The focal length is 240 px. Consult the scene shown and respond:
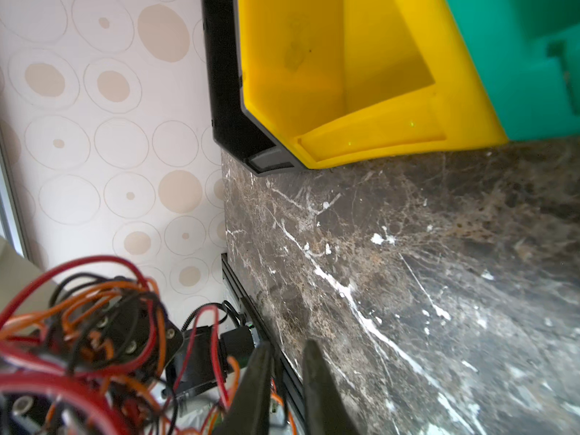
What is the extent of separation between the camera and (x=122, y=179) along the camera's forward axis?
0.564 m

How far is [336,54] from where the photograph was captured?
0.172 metres

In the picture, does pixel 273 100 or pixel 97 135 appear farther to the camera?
pixel 97 135

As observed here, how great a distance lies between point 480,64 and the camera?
0.065 metres

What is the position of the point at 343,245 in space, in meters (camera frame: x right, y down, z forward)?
(0.046, 0.023, 0.210)

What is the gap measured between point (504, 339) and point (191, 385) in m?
0.376

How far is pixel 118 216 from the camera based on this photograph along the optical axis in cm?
57.5

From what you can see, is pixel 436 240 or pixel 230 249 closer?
pixel 436 240

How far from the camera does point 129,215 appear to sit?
58.6cm

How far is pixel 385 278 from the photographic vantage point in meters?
0.172

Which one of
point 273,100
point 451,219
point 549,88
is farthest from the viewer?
point 273,100

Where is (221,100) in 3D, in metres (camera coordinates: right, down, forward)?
(-0.072, -0.117, 0.256)

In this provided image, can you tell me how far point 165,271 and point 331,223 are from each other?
1.915 ft

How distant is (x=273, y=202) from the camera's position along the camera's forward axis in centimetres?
33.5

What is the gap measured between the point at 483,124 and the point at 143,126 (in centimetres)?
65.3

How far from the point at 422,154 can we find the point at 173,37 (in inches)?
25.38

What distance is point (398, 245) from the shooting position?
0.160 m

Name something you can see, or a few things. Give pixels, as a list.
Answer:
- orange strand (277,399)
